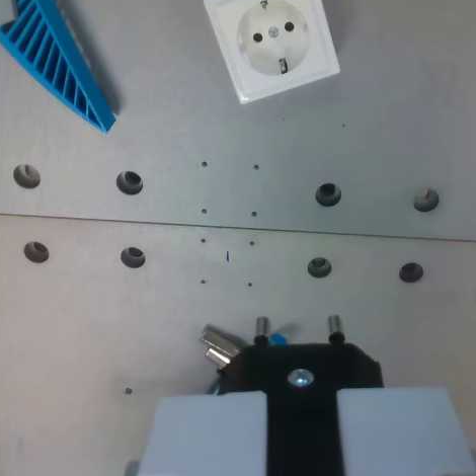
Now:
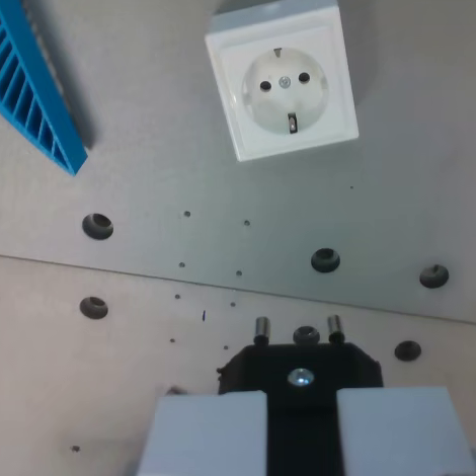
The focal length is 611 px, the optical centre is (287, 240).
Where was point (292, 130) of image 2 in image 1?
[283, 70]
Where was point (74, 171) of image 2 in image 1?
[106, 130]
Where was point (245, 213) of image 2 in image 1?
[254, 157]
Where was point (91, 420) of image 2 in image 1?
[139, 363]
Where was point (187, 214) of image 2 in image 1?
[204, 164]
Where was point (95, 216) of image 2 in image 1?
[127, 173]
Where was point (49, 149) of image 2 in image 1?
[83, 112]
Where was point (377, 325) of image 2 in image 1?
[380, 251]
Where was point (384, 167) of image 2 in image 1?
[370, 104]
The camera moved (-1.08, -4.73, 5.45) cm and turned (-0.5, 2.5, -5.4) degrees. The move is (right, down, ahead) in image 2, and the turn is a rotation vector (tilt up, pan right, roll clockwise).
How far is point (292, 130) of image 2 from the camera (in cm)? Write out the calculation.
In image 1: (283, 70)
Lens distortion: small
Corrected for the turn = (283, 70) rotated by (0.5, -2.5, 5.4) degrees = (273, 63)
Disparity in y = 63 − 130 = -67 px
Pixels from centre = 63 − 240 = -177 px
Depth = (focal length × move down − pixels from centre × move ahead) ÷ disparity = (611 × (-4.73) − (-177) × 5.45) ÷ (-67) = (-2890.03 − (-964.65)) ÷ (-67) = -1925.38 ÷ (-67) = 28.7 cm
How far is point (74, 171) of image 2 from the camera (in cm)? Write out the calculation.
In image 1: (106, 130)
Lens distortion: small
Corrected for the turn = (106, 130) rotated by (0.5, -2.5, 5.4) degrees = (88, 105)
Disparity in y = 105 − 171 = -66 px
Pixels from centre = 105 − 240 = -135 px
Depth = (focal length × move down − pixels from centre × move ahead) ÷ disparity = (611 × (-4.73) − (-135) × 5.45) ÷ (-66) = (-2890.03 − (-735.75)) ÷ (-66) = -2154.28 ÷ (-66) = 32.6 cm
